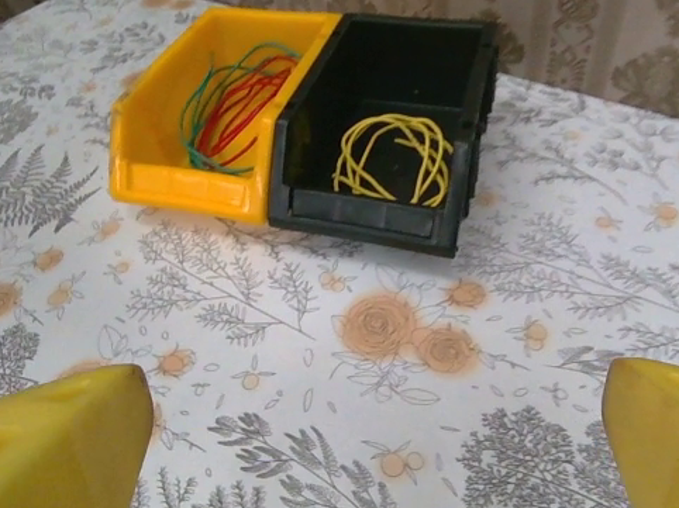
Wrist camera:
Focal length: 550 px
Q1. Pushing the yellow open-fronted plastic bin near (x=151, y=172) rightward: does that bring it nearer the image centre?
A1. yes

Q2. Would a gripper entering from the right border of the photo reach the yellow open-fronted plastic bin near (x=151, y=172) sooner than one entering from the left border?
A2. no

